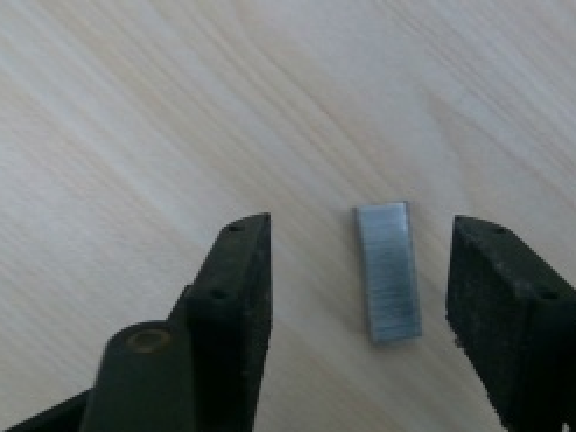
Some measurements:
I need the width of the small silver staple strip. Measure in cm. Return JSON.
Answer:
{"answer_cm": 1.2}
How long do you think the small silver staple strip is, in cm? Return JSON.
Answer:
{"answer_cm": 3.4}
